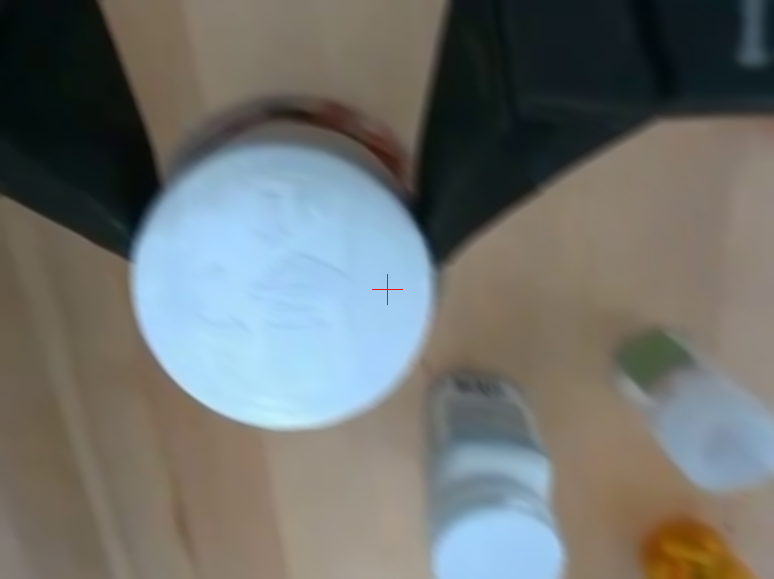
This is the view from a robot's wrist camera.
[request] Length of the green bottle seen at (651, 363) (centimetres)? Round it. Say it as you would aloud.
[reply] six centimetres
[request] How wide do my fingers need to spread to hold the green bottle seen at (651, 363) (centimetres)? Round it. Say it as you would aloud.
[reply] three centimetres
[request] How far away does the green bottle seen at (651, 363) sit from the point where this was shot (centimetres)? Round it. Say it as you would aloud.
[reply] twenty-one centimetres
